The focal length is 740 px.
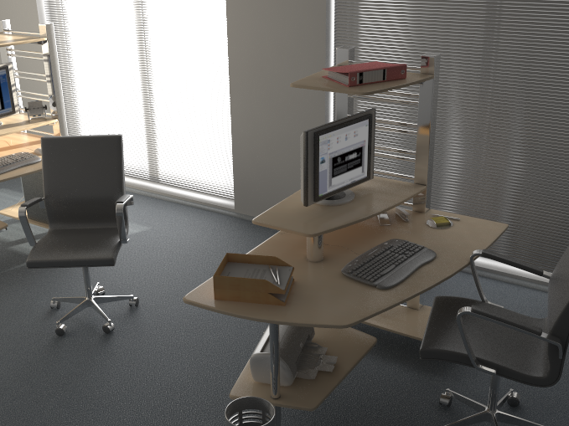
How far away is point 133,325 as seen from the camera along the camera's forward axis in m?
4.36

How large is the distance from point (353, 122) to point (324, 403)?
54.7 inches

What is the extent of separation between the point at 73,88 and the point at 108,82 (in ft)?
1.51

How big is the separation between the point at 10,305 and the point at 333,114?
8.18 ft

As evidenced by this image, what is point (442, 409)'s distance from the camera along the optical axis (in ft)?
12.0

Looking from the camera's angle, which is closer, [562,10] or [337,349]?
[337,349]

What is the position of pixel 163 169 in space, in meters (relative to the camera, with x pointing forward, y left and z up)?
(6.22, 1.02, 0.37)

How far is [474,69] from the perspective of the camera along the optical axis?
456cm

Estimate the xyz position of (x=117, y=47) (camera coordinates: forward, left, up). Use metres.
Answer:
(6.01, 1.37, 1.36)

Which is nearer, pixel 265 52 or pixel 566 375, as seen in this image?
pixel 566 375

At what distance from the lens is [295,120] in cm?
527

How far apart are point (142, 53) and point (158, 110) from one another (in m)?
0.49

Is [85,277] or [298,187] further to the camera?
[298,187]

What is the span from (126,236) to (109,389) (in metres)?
0.87

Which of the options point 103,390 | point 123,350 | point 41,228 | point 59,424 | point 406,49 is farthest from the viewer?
point 41,228

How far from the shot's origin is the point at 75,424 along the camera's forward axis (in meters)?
3.53

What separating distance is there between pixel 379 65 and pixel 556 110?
4.30 feet

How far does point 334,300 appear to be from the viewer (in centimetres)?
316

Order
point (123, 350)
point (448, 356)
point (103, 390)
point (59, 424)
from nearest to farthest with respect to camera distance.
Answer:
point (448, 356) < point (59, 424) < point (103, 390) < point (123, 350)

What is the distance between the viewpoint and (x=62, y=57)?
6.42 metres

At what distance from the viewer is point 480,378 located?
388cm

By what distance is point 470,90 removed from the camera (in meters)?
4.61

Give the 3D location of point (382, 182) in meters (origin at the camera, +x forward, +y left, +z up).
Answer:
(3.99, -0.52, 0.16)
